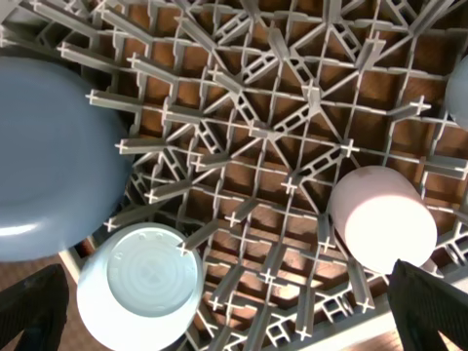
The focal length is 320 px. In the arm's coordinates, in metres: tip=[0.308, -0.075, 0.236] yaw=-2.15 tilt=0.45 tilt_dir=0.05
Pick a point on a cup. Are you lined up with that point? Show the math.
Cup: pixel (384, 223)
Spot straight below the gripper: (294, 194)
Error right in the image ≈ 0.066 m
Error up in the image ≈ -0.004 m
Image right, in the arm's axes = (cos(yaw), sin(yaw)) = (cos(-2.15), sin(-2.15)) = (-0.547, -0.837)
Image up, in the arm's axes = (-sin(yaw), cos(yaw)) = (0.837, -0.547)
Move = error right · image right + error up · image up = 0.066 · (-0.547, -0.837) + (-0.004) · (0.837, -0.547) = (-0.039, -0.053) m
Goal = tip + move = (0.308, -0.075) + (-0.039, -0.053) = (0.269, -0.128) m
Length of the move = √((-0.039)² + (-0.053)²) = 0.066 m
Lined up (within 0.02 m)? 0.066 ≥ 0.02, so no
